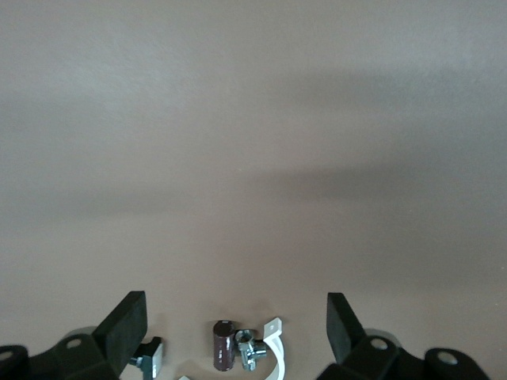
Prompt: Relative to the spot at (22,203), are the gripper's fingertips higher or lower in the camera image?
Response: lower

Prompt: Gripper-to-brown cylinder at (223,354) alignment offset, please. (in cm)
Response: left: 3.2; down: 16.7

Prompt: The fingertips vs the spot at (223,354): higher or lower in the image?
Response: higher

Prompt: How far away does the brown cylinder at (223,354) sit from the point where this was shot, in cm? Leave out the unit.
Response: 39.7

